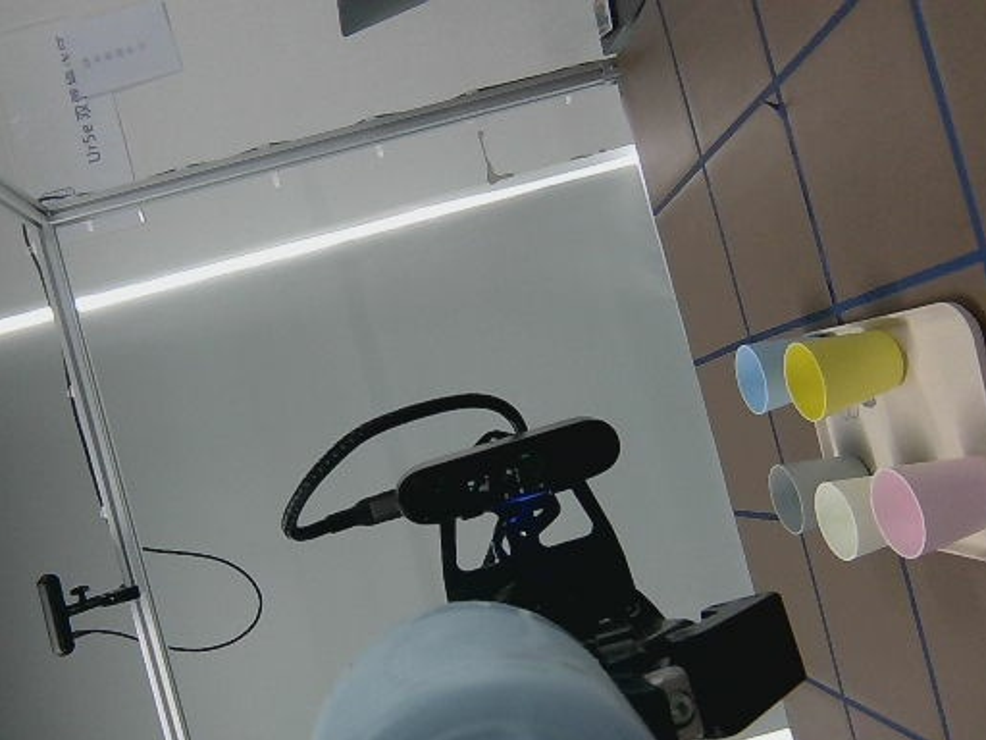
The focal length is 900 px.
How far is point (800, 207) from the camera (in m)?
0.924
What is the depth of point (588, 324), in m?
1.871
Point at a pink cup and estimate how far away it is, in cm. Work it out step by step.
Pixel: (940, 502)
Edge pixels: (932, 460), (948, 544)
Span in pixels = sqrt((948 - 932)^2 + (544 - 460)^2) = 86 px
True span: about 6.8 cm
Depth = focal length * true span / span in pixels = 900 * 6.8 / 86 = 71.2 cm
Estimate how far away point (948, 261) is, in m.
0.714
